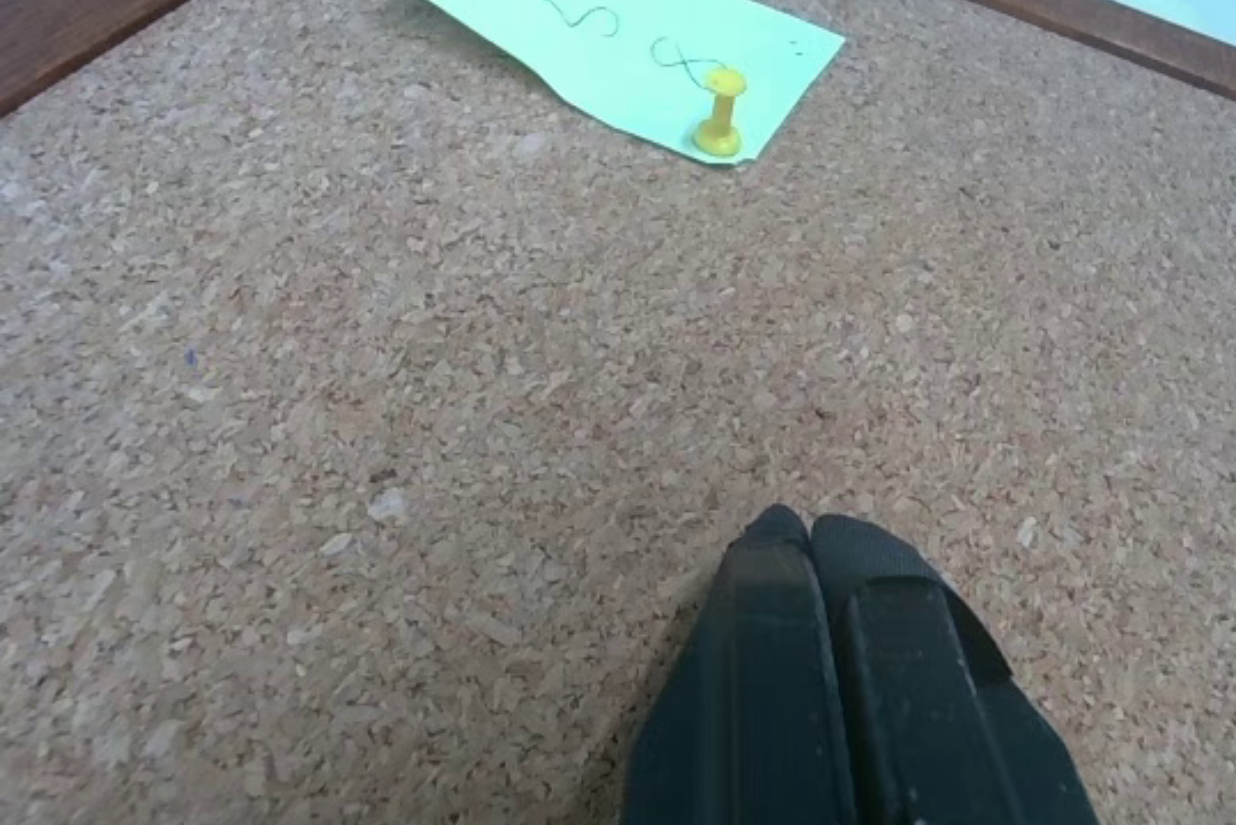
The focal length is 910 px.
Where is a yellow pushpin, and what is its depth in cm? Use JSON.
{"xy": [717, 136], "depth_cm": 14.5}
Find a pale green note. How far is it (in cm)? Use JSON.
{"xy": [621, 28], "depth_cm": 15.9}
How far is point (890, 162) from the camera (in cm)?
15.3
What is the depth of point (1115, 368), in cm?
13.4
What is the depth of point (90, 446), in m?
0.10
